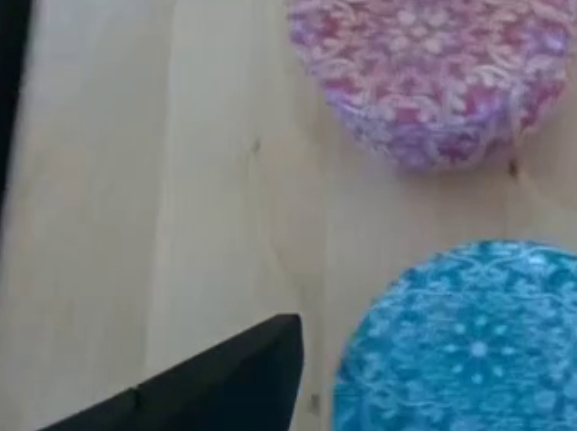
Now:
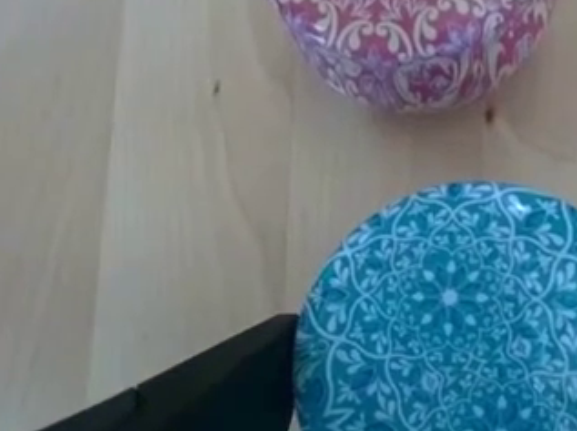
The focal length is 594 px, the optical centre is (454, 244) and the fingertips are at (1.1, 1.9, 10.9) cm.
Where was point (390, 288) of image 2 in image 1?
[423, 339]
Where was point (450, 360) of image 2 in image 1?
[478, 409]
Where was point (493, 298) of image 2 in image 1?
[519, 352]
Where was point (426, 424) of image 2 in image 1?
out of view
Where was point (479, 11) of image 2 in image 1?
[505, 84]
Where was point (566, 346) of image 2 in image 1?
out of view
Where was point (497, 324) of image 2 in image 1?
[523, 376]
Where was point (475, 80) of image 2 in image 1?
[501, 143]
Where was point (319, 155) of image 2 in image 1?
[352, 209]
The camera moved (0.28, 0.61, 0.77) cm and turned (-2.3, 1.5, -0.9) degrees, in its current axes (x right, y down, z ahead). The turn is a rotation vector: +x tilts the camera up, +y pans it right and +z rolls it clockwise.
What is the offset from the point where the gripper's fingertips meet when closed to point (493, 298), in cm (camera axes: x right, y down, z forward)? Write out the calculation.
Match in image 1: (519, 352)
Lens distortion: small
With the camera's turn undone = (519, 352) rotated by (2.3, -1.5, 0.9) degrees = (501, 328)
Disparity in y = 328 - 298 = 30 px
Pixels from centre = 328 - 244 = 84 px
Depth = (focal length × move down - pixels from centre × move ahead) / disparity = (594 × 0.61 - 84 × 0.77) / 30 = (362.34 - 64.68) / 30 = 297.66 / 30 = 9.9 cm
Right of the camera = (x - centre x) × depth / focal length = (493 - 454) × 9.9 / 594 = 0.7 cm
Down from the camera = (y - centre y) × depth / focal length = (298 - 244) × 9.9 / 594 = 0.9 cm
Offset = (right, down, depth) - fingertips = (0.7, 0.9, 9.9) - (1.1, 1.9, 10.9) = (-0.4, -1.0, -1.0) cm
Would the fingertips close on that exact spot? maybe
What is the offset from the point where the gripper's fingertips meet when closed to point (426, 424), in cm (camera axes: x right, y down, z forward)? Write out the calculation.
Match in image 1: out of view, so can't triangulate
Depth ≈ 9.3 cm
Right of the camera = (x - centre x) × depth / focal length = (426 - 454) × 9.3 / 594 = -0.4 cm
Down from the camera = (y - centre y) × depth / focal length = (424 - 244) × 9.3 / 594 = 2.8 cm
Offset = (right, down, depth) - fingertips = (-0.4, 2.8, 9.3) - (1.1, 1.9, 10.9) = (-1.5, 0.9, -1.6) cm
Would the fingertips close on that exact spot? yes
